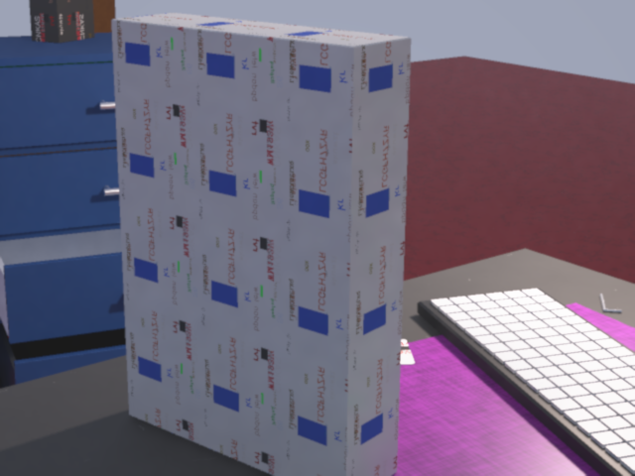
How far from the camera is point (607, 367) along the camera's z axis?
35.98 inches

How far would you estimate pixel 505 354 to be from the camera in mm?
936

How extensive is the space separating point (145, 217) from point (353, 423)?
0.209 meters

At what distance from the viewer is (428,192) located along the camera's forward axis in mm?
3853

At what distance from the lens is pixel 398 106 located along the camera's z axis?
2.270 feet

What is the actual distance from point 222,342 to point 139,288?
85mm

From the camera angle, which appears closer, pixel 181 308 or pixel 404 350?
pixel 181 308

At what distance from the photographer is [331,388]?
0.717 meters

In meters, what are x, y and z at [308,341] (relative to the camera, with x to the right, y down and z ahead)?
(-0.006, 0.066, 0.721)

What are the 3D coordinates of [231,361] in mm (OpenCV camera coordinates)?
(-59, 85, 771)

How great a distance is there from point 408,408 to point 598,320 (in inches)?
10.64

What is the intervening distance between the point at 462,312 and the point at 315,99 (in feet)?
1.341

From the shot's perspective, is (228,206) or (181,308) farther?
(181,308)

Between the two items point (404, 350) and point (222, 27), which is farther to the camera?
point (404, 350)

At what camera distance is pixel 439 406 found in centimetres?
87.8

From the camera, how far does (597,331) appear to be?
3.236 ft

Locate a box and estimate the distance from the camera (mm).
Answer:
(264, 237), 724 mm

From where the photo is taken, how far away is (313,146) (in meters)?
0.681
